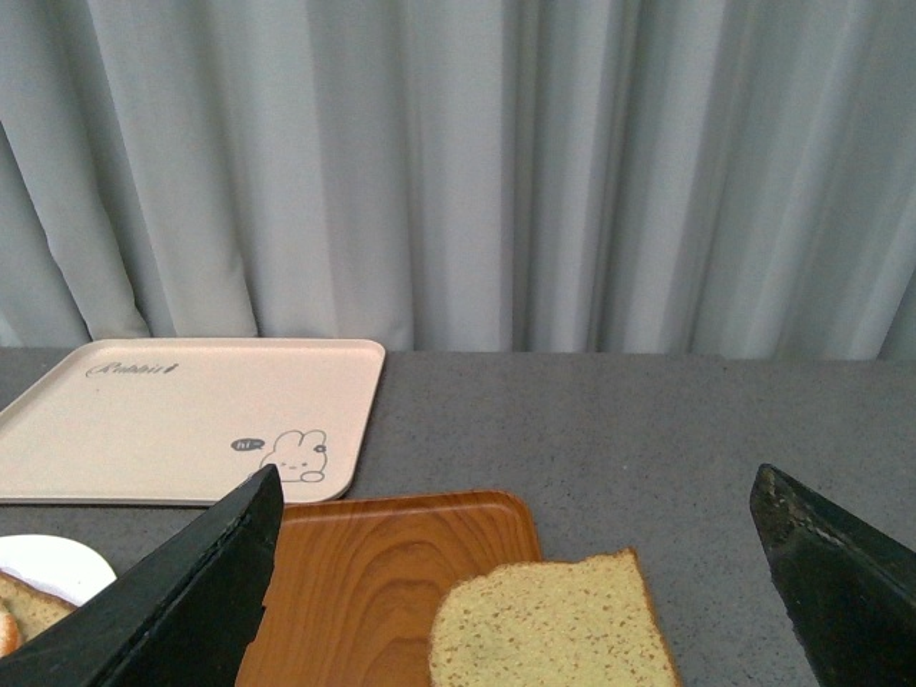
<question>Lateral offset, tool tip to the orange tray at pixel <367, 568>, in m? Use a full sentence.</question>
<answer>Centering the tool tip on the orange tray at pixel <367, 568> calls for a sideways translation of 0.077 m left.</answer>
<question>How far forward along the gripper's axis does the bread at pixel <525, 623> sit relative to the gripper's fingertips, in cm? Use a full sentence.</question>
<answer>Depth-wise, along the approach, the bread at pixel <525, 623> lies in front of the fingers by 14.7 cm.</answer>
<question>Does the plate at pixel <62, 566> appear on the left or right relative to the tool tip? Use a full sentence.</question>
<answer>For alignment with the plate at pixel <62, 566>, the direction of travel is left.</answer>
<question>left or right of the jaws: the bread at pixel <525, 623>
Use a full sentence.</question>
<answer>Compared with the jaws, the bread at pixel <525, 623> is off to the right.</answer>
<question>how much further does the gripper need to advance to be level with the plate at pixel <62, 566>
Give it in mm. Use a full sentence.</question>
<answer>Along the gripper's pointing direction, the plate at pixel <62, 566> lies ahead of the fingertips by 194 mm.</answer>
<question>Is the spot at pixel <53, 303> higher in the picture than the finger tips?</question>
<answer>Yes.</answer>
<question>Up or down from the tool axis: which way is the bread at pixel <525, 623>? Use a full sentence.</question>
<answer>In the tool frame, pointing straight at the bread at pixel <525, 623> requires the gripper to move down.</answer>
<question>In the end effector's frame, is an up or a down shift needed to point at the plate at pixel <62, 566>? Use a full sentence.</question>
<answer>In the end effector's frame, the vertical direction toward the plate at pixel <62, 566> is down.</answer>
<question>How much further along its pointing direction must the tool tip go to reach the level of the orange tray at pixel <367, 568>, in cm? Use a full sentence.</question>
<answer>Along the tool axis, the orange tray at pixel <367, 568> sits beyond the tool tip by 21.1 cm.</answer>
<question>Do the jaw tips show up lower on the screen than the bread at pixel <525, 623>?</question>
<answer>No.</answer>
